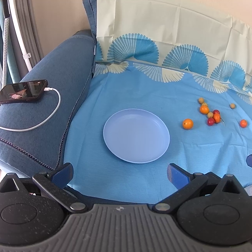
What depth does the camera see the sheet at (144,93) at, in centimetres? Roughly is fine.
56 centimetres
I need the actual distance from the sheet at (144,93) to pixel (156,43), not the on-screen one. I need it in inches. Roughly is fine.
11 inches
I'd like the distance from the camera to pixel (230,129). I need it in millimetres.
469 millimetres
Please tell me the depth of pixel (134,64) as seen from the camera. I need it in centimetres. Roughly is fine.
67 centimetres
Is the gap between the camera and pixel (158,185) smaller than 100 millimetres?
no
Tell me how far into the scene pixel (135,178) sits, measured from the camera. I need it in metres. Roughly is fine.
0.35 metres
